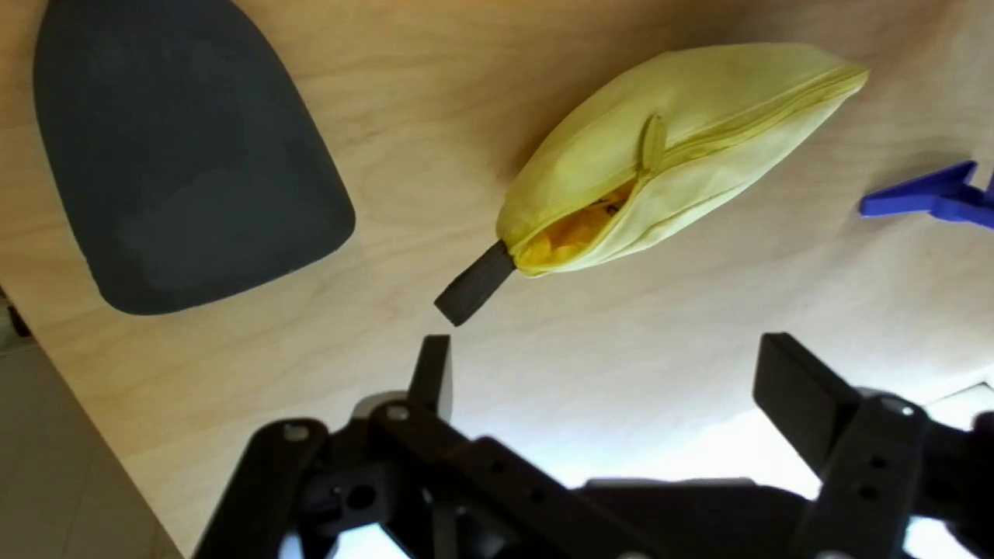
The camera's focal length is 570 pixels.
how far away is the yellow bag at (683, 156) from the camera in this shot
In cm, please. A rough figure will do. Approx. 26 centimetres
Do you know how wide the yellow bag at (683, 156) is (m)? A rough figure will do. Approx. 0.08 metres
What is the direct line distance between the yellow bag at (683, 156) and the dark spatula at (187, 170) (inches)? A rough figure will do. Approx. 8 inches
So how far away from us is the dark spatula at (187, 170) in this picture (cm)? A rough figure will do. Approx. 20 centimetres
